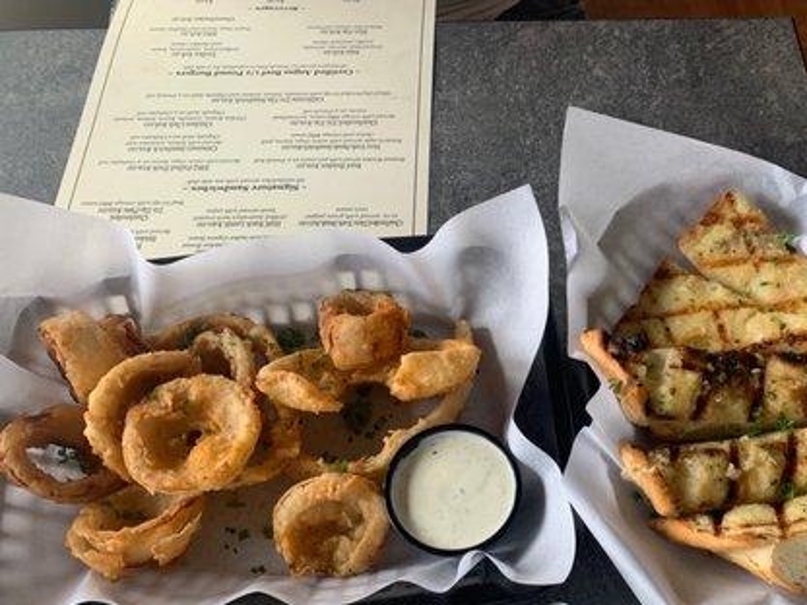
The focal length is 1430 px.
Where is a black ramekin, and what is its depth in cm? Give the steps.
Location: (412, 448)
Opposite edges: (388, 505), (518, 466)
Size in the image = √((518 − 388)² + (505 − 466)²) = 136 px
Physical size ≈ 7.1 cm
Depth = focal length × physical size ÷ size in the image = 1430 × 7.1 ÷ 136 = 74.7 cm
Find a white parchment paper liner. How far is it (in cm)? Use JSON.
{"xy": [710, 592], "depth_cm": 72.5}
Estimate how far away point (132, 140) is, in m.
0.923
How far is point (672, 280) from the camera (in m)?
0.832
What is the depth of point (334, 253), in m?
0.799
